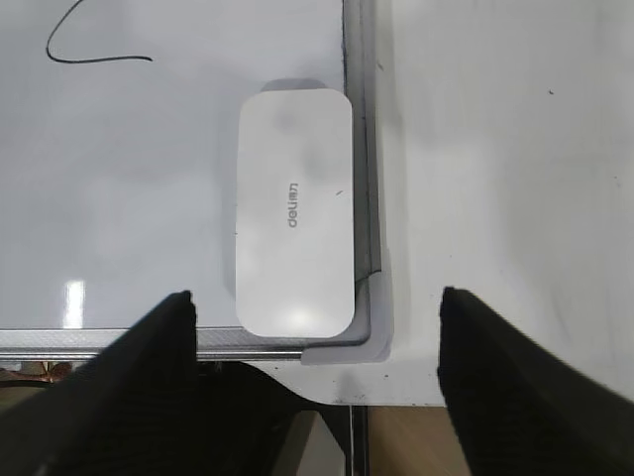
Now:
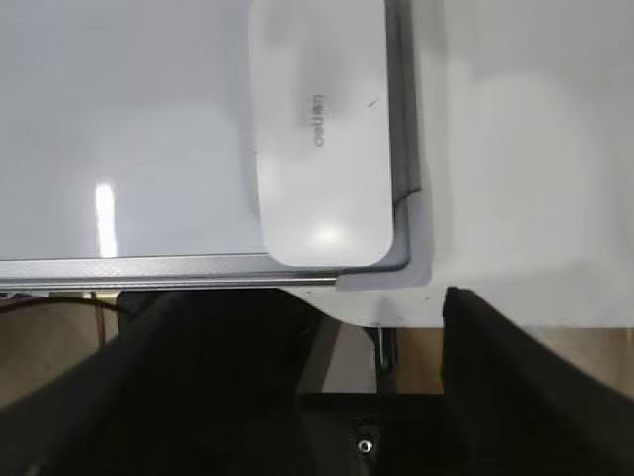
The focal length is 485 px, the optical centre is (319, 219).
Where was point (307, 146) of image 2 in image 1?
[281, 226]
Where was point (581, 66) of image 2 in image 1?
[514, 172]
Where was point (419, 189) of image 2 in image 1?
[380, 269]
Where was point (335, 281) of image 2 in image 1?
[301, 354]
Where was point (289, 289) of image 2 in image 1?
[258, 363]
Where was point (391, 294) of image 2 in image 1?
[353, 369]
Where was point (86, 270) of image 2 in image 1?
[48, 340]
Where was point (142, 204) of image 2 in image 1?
[117, 277]
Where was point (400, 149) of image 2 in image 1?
[363, 233]
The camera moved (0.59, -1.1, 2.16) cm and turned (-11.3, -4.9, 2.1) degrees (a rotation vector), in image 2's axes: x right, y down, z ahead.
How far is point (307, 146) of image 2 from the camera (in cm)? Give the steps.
Match in image 1: (281, 226)
Lens distortion: small
With the camera's turn undone = (281, 226) rotated by (11.3, 4.9, -2.1) degrees = (321, 130)
Shift in y = 130 − 146 = -16 px
Pixels from centre = 130 − 219 = -89 px
Depth = (focal length × move down − pixels from centre × move ahead) / shift = (485 × (-1.1) − (-89) × 2.16) / (-16) = (-533.5 − (-192.24)) / (-16) = -341.26 / (-16) = 21.3 cm
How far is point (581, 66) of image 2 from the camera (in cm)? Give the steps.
Match in image 1: (514, 172)
Lens distortion: small
With the camera's turn undone = (514, 172) rotated by (11.3, 4.9, -2.1) degrees = (570, 59)
Shift in x = 570 − 581 = -11 px
Pixels from centre = 570 − 319 = 251 px
Depth = (focal length × move right − pixels from centre × move ahead) / shift = (485 × 0.59 − 251 × 2.16) / (-11) = (286.15 − 542.16) / (-11) = -256.01 / (-11) = 23.3 cm
